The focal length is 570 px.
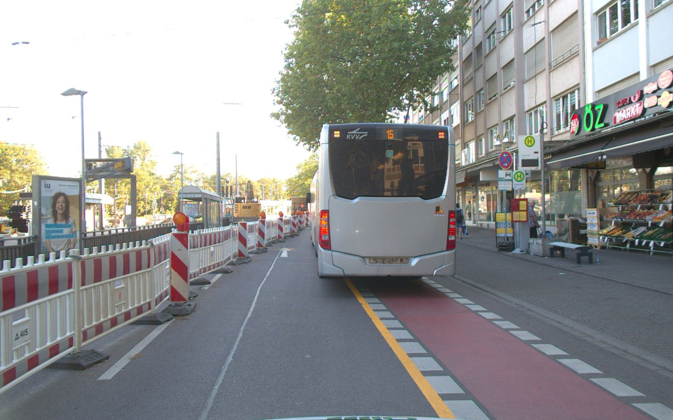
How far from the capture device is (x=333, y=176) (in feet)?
32.2

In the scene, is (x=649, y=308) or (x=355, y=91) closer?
(x=649, y=308)

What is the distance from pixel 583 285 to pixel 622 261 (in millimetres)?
4374

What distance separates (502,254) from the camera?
18.7 meters

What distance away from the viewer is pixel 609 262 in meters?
14.8

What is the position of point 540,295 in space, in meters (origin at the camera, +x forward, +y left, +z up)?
(10.30, -3.61, -1.54)

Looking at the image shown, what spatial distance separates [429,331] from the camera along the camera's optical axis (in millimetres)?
7230

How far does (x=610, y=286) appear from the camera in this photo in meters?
11.0

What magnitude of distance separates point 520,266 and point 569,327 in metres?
7.60

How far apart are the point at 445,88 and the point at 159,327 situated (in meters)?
42.8

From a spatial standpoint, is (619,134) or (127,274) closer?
(127,274)

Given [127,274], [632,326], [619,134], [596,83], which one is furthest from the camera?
[596,83]

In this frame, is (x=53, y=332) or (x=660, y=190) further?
(x=660, y=190)

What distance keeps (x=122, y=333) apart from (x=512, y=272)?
9.72 m

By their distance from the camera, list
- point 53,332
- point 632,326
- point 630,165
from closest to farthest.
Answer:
point 53,332, point 632,326, point 630,165

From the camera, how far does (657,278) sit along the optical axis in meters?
11.6

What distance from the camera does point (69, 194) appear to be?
14.0m

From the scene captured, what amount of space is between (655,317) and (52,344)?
300 inches

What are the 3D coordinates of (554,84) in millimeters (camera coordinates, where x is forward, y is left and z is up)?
(25005, -9400, 5142)

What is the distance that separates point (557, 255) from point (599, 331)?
1050cm

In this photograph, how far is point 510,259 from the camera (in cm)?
1731

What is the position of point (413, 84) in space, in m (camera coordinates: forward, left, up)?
(31.36, -3.97, 6.45)

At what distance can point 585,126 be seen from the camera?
58.6ft
